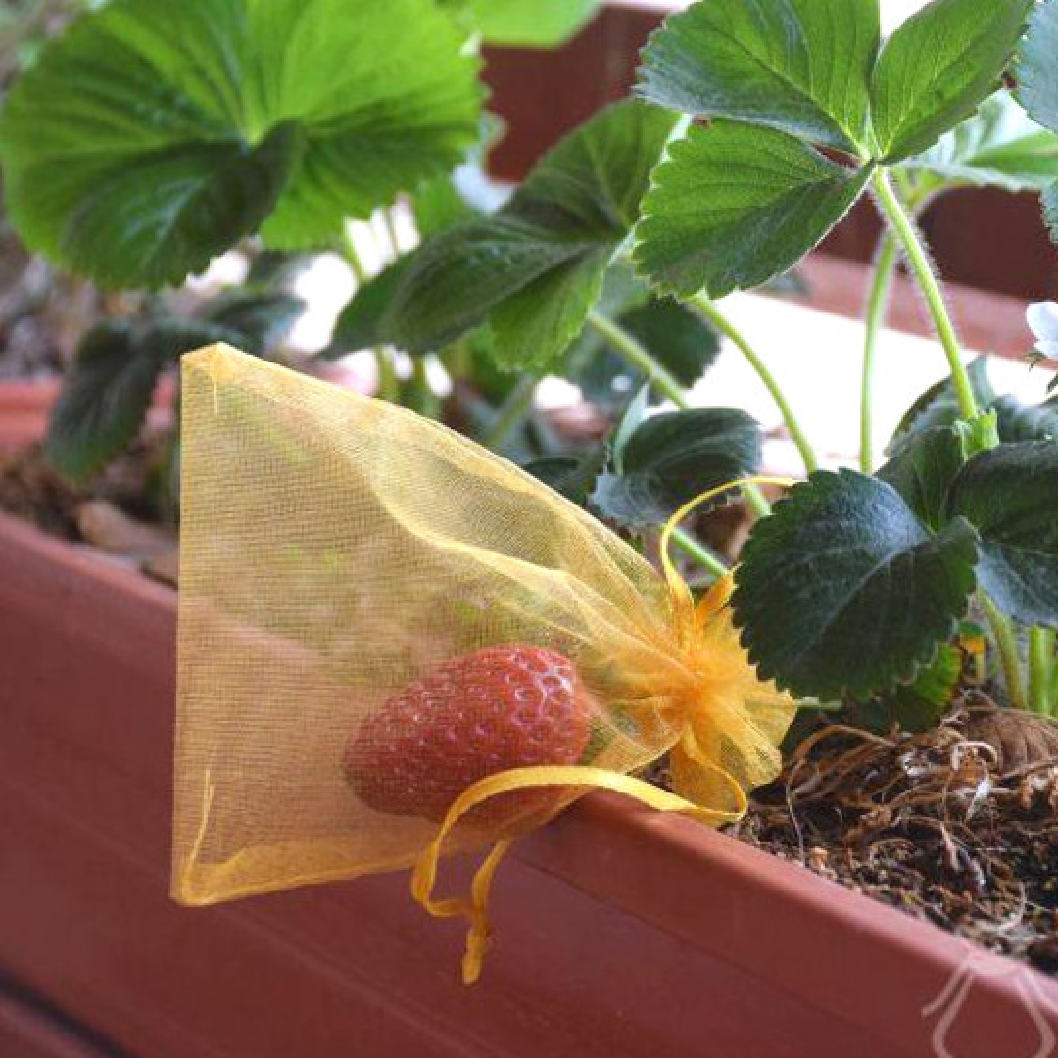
<question>So how far away from us is the yellow organza bag in this picture? Measure in cm. Just the number.</question>
<answer>51.7</answer>
<question>Compute the norm of the vector from the yellow organza bag at pixel column 420, row 653 to the green leaf at pixel column 535, row 247. Measure in cm. Just the number.</question>
<answer>10.7</answer>
<question>Roughly how long would you say the red strawberry is? Measure in cm. Just the number.</question>
<answer>4.1</answer>
